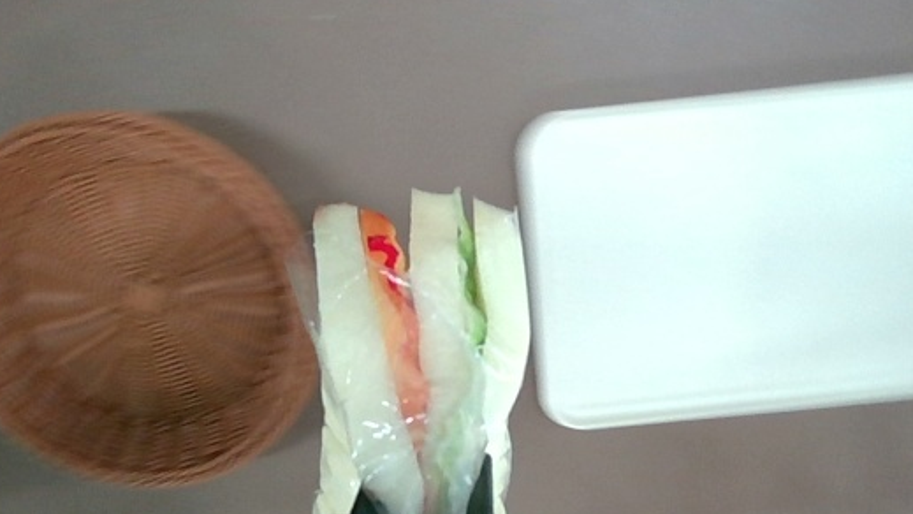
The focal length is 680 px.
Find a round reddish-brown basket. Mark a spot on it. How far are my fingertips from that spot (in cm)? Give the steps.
Where the fingertips would meet: at (434, 484), depth ≈ 16.3 cm
Round reddish-brown basket: at (115, 314), depth ≈ 54.7 cm
Ahead = object depth - fingertip depth = 54.7 - 16.3 = 38.4 cm
Right of the fingertips ≈ -28.6 cm
Down from the fingertips ≈ -1.4 cm
Distance = √(ahead² + right² + down²) = √(38.4² + (-28.6)² + (-1.4)²) = 47.9 cm
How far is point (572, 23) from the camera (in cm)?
50.5
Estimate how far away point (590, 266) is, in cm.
55.1
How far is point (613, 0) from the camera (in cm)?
50.1
